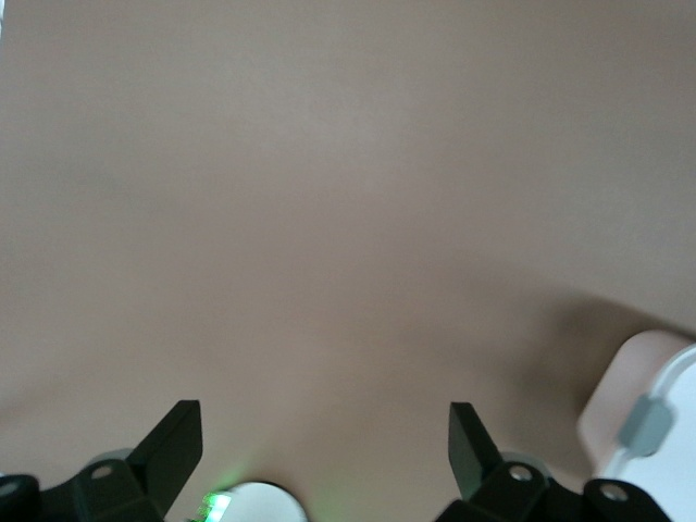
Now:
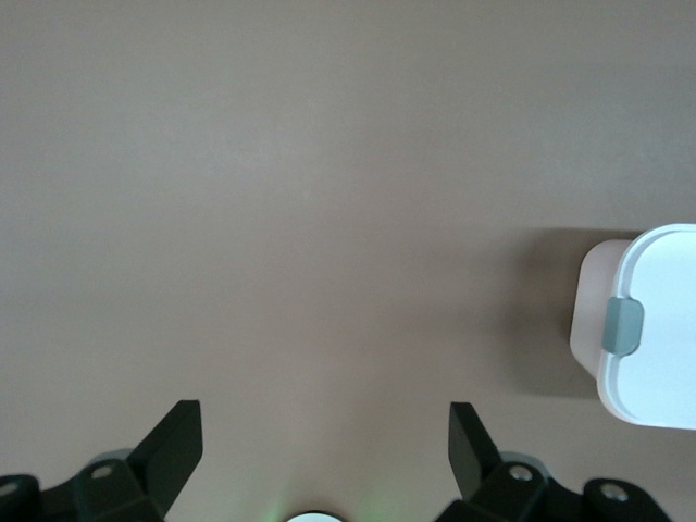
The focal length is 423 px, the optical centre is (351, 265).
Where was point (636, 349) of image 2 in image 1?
[651, 455]
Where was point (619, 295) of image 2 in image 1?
[654, 394]
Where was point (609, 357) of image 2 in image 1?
[620, 451]
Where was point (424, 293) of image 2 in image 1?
[451, 318]
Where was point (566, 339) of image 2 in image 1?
[577, 413]
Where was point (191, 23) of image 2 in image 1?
out of view
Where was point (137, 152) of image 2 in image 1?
[220, 88]
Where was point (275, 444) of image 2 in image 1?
[258, 409]
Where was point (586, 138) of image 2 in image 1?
[676, 220]
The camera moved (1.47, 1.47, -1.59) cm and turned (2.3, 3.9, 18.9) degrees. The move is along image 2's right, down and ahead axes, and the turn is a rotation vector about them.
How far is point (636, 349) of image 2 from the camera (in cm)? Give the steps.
Same point in image 1: (651, 455)
Lens distortion: small
Corrected for the turn = (651, 455) rotated by (-2.3, -3.9, -18.9) degrees = (659, 366)
Shift in x = 659 - 636 = 23 px
Pixels from centre = 659 - 351 = 308 px
Depth = (focal length · move right - pixels from centre · move ahead) / shift = (423 · 1.47 - 308 · (-1.59)) / 23 = (621.81 - (-489.72)) / 23 = 1111.53 / 23 = 48.3 cm
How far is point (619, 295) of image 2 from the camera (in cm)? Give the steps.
Same point in image 1: (654, 394)
Lens distortion: small
Corrected for the turn = (654, 394) rotated by (-2.3, -3.9, -18.9) degrees = (642, 309)
Shift in x = 642 - 619 = 23 px
Pixels from centre = 642 - 351 = 291 px
Depth = (focal length · move right - pixels from centre · move ahead) / shift = (423 · 1.47 - 291 · (-1.59)) / 23 = (621.81 - (-462.69)) / 23 = 1084.5 / 23 = 47.2 cm
